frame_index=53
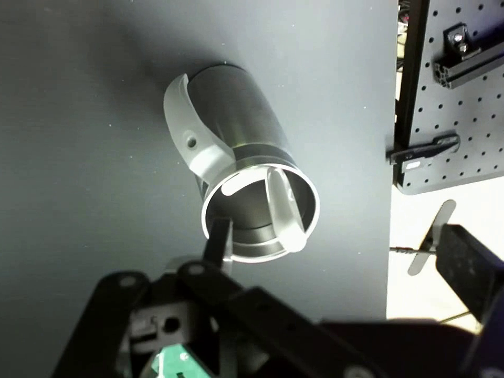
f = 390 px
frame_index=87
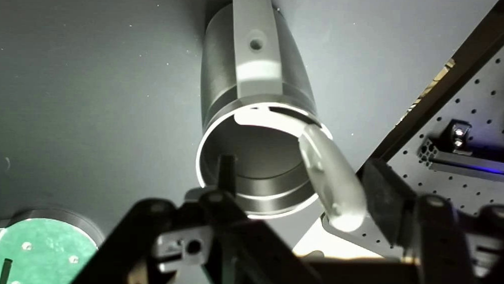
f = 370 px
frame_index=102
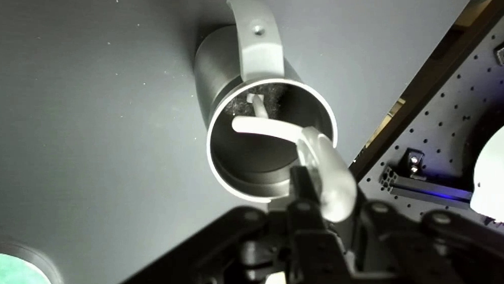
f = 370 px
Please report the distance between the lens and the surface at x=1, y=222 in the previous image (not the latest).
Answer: ~533mm
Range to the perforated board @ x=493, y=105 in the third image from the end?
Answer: ~534mm
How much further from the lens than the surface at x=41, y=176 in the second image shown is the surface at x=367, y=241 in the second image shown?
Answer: ~109mm
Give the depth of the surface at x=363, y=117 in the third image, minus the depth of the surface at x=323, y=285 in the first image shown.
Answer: -174mm
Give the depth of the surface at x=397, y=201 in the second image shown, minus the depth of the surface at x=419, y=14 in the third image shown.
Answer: -312mm
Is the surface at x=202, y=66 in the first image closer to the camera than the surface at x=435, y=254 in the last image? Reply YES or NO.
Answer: NO
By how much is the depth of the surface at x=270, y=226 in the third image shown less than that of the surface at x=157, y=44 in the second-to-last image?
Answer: 281mm
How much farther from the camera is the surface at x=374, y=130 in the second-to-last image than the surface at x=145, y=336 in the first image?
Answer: 372mm
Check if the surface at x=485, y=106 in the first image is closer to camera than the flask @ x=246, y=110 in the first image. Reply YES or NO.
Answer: NO
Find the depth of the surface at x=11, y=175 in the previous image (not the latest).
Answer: ~490mm
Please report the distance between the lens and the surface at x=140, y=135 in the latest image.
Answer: ~458mm
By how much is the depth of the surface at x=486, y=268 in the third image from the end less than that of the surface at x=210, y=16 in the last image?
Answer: 291mm
